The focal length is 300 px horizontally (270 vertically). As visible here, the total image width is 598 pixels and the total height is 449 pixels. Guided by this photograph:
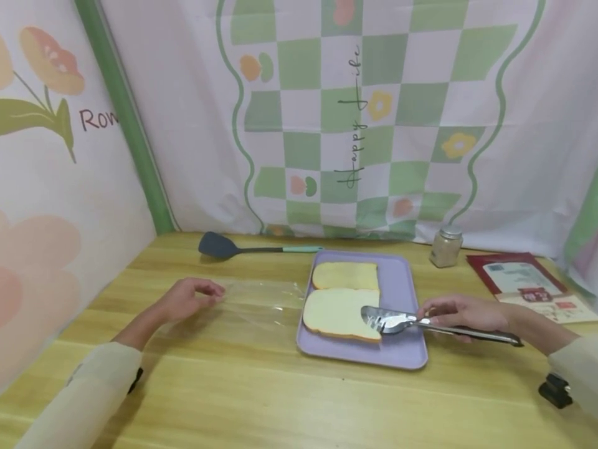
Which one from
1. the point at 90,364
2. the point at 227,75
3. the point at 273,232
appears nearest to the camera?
the point at 90,364

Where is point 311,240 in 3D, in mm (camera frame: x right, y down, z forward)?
(34, 48, 810)

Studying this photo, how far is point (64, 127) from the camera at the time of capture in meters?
0.519

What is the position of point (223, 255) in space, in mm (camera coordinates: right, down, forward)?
(-196, 89, 769)

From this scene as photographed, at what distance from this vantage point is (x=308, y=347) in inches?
20.34

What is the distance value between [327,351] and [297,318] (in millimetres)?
89

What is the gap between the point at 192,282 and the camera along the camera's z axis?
545 millimetres

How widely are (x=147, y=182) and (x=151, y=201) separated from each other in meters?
0.062

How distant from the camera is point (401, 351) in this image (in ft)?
1.649

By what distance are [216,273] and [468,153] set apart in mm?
625

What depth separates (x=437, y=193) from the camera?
0.702 m

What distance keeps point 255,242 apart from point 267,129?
13.19 inches

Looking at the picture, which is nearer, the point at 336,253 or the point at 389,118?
the point at 389,118

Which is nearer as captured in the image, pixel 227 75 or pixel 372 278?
pixel 227 75

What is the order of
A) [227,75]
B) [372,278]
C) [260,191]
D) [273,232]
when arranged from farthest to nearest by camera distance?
[273,232], [260,191], [372,278], [227,75]

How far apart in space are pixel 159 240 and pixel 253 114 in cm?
48.7

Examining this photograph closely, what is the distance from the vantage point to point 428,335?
21.04 inches

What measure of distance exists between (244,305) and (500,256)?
0.604m

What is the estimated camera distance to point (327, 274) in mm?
668

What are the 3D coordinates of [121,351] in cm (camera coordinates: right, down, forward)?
(-24.8, 19.8, 40.7)

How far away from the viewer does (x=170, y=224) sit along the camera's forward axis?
0.856m

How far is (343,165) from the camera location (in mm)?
629
